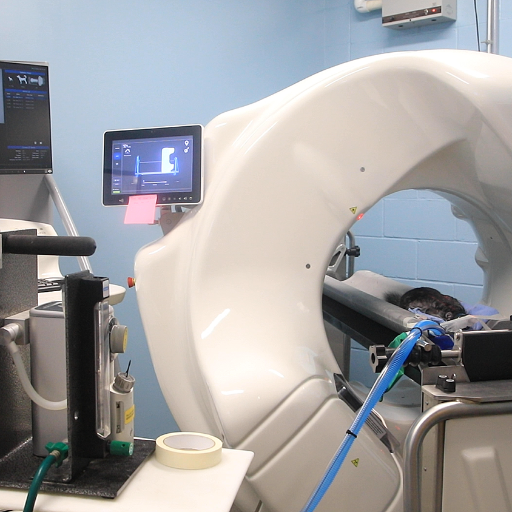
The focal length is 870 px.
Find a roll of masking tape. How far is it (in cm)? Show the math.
Pixel: (188, 450)
Endpoints: (156, 448), (221, 452)
Apparent size = √((221 − 156)² + (452 − 448)²) = 65 px
Actual size ≈ 11.3 cm
Depth = focal length × actual size ÷ apparent size = 870 × 11.3 ÷ 65 = 151.2 cm
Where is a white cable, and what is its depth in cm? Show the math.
Pixel: (28, 384)
Endpoints: (5, 344), (53, 410)
Apparent size = √((53 − 5)² + (410 − 344)²) = 82 px
Actual size ≈ 13.8 cm
Depth = focal length × actual size ÷ apparent size = 870 × 13.8 ÷ 82 = 146.4 cm
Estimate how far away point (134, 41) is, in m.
3.072
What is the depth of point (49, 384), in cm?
149.1
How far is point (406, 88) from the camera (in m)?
1.753
